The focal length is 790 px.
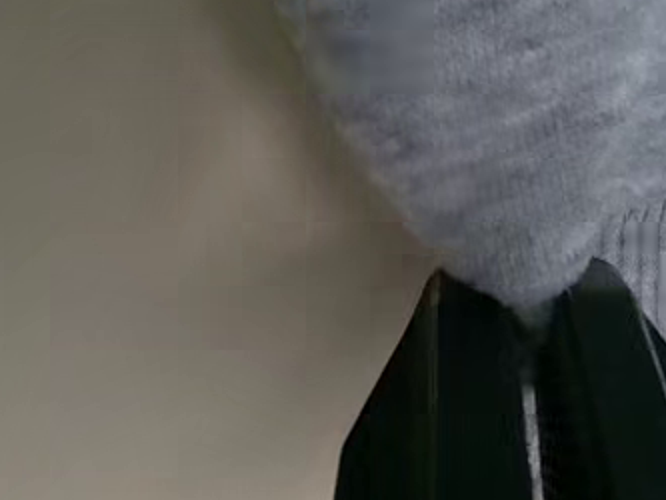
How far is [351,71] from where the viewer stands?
6.8 centimetres

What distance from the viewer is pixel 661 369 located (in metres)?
0.066

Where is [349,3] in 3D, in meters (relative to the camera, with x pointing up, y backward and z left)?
(0.020, -0.064, -0.001)

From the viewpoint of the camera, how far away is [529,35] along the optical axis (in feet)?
0.207

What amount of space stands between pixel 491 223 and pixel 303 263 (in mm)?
28

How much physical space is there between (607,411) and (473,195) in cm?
2.1

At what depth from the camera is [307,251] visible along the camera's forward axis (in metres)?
0.090

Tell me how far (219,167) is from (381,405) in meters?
0.033

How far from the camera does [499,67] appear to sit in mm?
64

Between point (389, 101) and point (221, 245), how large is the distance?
0.102ft

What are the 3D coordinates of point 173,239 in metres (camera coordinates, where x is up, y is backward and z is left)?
(0.001, -0.091, 0.018)

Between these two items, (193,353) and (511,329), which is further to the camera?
(193,353)

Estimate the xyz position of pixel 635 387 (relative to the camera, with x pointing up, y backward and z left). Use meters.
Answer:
(-0.012, -0.065, -0.025)

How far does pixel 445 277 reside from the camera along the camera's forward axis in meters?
0.070

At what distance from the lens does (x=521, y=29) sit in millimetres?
63

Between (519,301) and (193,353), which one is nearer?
(519,301)

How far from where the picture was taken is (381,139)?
0.071 metres

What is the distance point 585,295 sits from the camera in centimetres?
6.6
